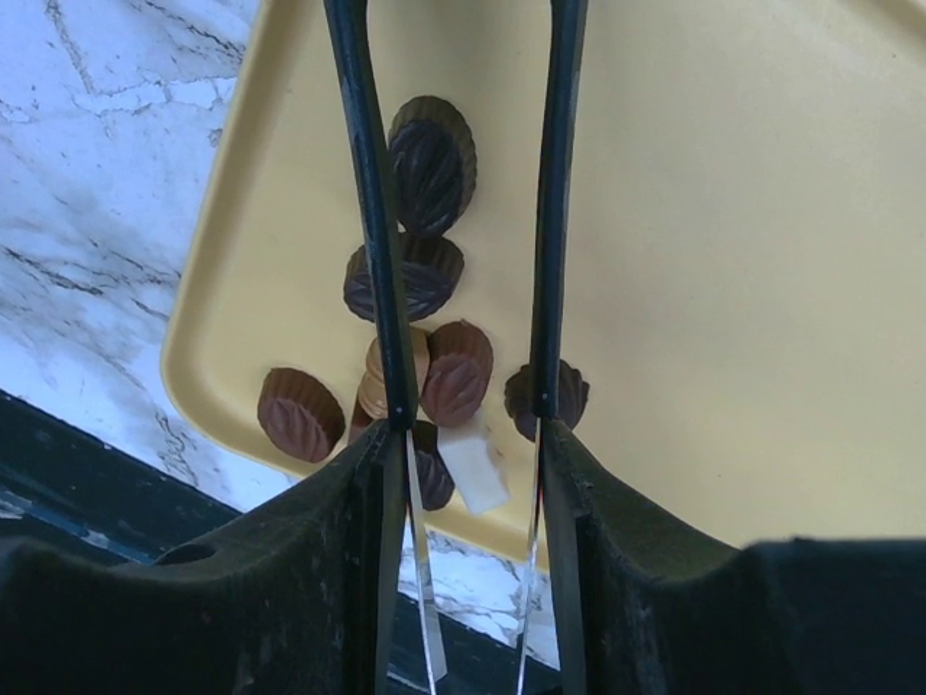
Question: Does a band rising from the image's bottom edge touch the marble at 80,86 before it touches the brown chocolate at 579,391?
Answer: No.

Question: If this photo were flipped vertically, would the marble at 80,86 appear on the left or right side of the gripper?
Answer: Left.

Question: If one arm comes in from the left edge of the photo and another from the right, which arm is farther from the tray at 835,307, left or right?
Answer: Left.

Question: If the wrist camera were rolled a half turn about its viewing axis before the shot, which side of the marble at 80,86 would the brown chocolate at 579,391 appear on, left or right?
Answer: Left.

